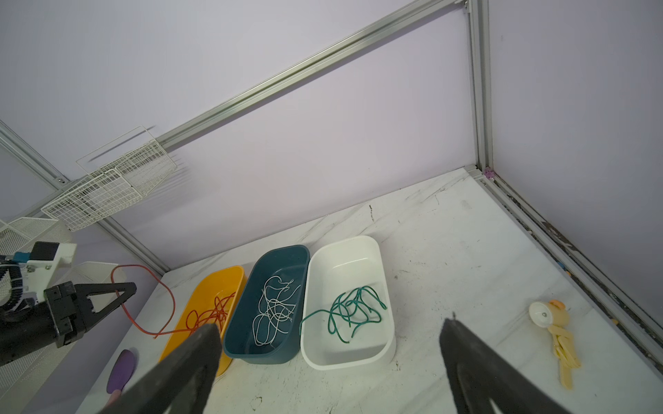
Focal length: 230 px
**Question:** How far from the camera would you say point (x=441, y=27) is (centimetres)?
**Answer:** Approx. 50.0 cm

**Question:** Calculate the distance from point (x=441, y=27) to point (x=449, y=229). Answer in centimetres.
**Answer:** Approx. 41.1 cm

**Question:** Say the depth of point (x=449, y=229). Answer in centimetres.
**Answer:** Approx. 52.3 cm

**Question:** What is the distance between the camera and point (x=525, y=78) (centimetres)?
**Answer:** Approx. 42.6 cm

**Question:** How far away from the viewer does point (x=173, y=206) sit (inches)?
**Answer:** Approx. 30.6 in

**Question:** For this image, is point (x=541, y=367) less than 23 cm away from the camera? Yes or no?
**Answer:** No

